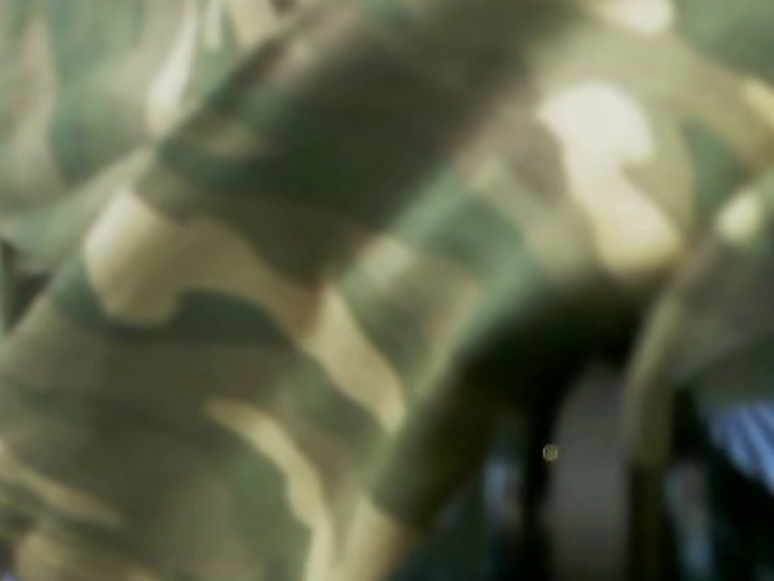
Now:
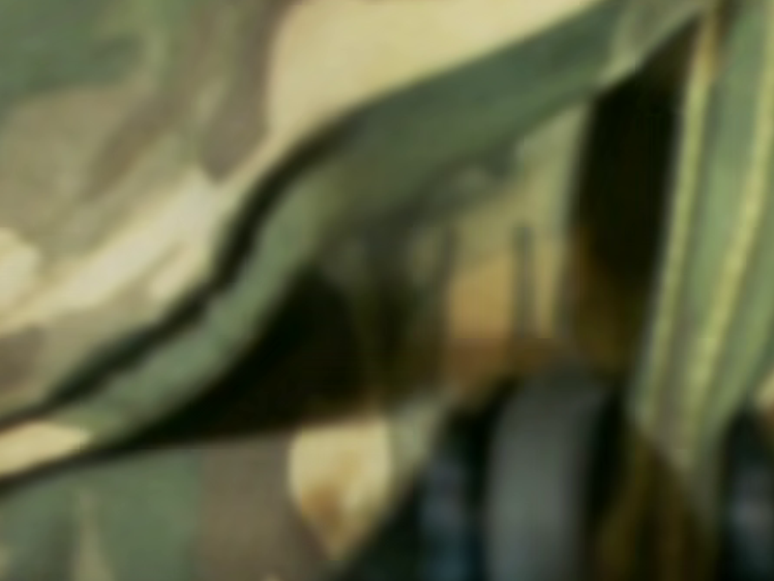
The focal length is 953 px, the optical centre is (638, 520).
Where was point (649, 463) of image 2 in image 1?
moved
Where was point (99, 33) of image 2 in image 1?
out of view
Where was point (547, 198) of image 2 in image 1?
out of view
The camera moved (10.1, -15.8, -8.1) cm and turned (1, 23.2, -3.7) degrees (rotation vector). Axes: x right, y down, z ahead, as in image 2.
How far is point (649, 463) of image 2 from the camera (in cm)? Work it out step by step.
In image 1: it moved, so can't triangulate
Depth by eye ≈ 10.1 cm
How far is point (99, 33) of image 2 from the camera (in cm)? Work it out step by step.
In image 1: out of view, so can't triangulate
Depth by eye ≈ 11.3 cm
